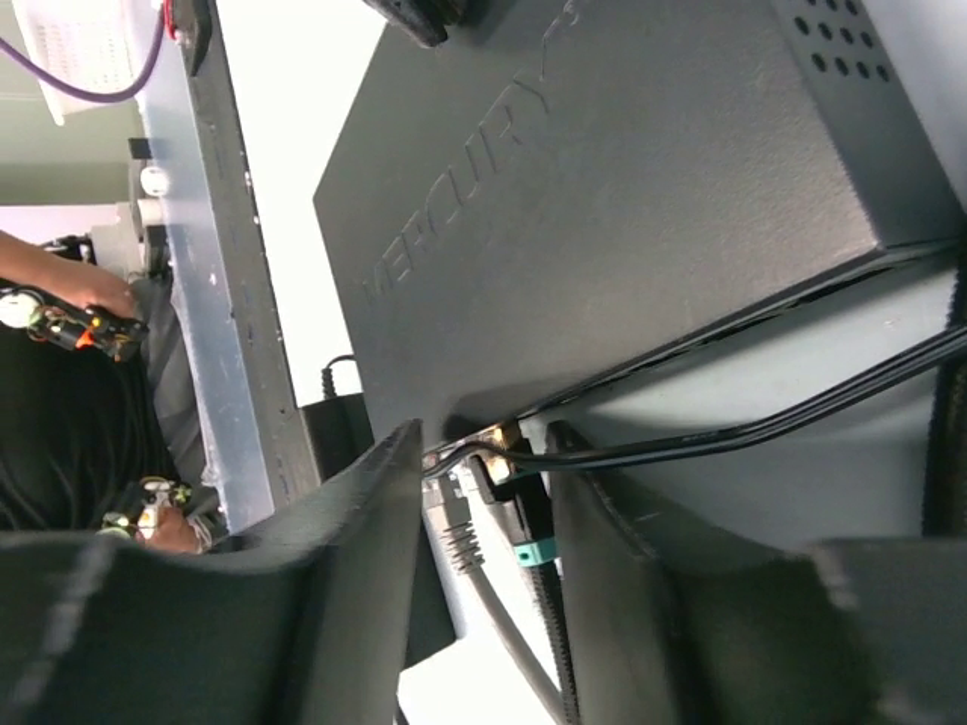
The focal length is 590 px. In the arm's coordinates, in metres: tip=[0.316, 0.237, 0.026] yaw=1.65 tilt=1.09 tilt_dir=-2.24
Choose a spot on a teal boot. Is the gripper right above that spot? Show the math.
Teal boot: at (535, 555)
Going straight down, the gripper lands at: (485, 433)
Error right in the image ≈ 0.019 m
Error up in the image ≈ -0.026 m
Image right, in the arm's axes = (cos(yaw), sin(yaw)) = (cos(1.65), sin(1.65)) = (-0.079, 0.997)
Image up, in the arm's axes = (-sin(yaw), cos(yaw)) = (-0.997, -0.079)
Move = error right × image right + error up × image up = 0.019 × (-0.079, 0.997) + (-0.026) × (-0.997, -0.079) = (0.024, 0.021) m
New position = tip + move = (0.316, 0.237) + (0.024, 0.021) = (0.340, 0.258) m
Length of the move = √(0.024² + 0.021²) = 0.032 m
Lined up (within 0.02 m)? 0.032 ≥ 0.02, so no
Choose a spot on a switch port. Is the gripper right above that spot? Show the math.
Switch port: at (487, 441)
Going straight down, the gripper lands at: (485, 433)
Error right in the image ≈ 0.009 m
Error up in the image ≈ 0.002 m
Image right, in the arm's axes = (cos(yaw), sin(yaw)) = (cos(1.65), sin(1.65)) = (-0.079, 0.997)
Image up, in the arm's axes = (-sin(yaw), cos(yaw)) = (-0.997, -0.079)
Move = error right × image right + error up × image up = 0.009 × (-0.079, 0.997) + 0.002 × (-0.997, -0.079) = (-0.003, 0.009) m
New position = tip + move = (0.316, 0.237) + (-0.003, 0.009) = (0.313, 0.246) m
Length of the move = √((-0.003)² + 0.009²) = 0.009 m
Lined up (within 0.02 m)? 0.009 < 0.02, so yes
